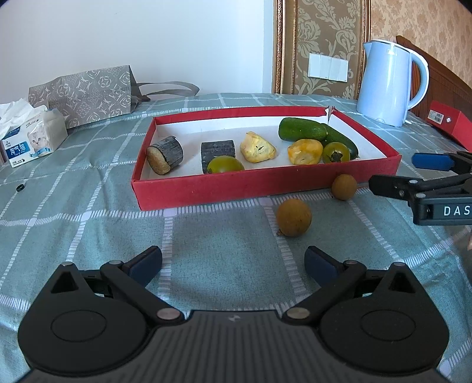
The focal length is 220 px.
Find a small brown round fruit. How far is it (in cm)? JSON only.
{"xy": [294, 213], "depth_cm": 16.2}
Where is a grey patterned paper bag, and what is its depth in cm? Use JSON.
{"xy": [91, 96], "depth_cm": 39.0}
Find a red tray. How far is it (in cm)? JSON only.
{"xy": [173, 192], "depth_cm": 18.5}
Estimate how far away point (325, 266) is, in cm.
10.7
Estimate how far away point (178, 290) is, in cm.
13.3
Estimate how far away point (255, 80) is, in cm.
73.1
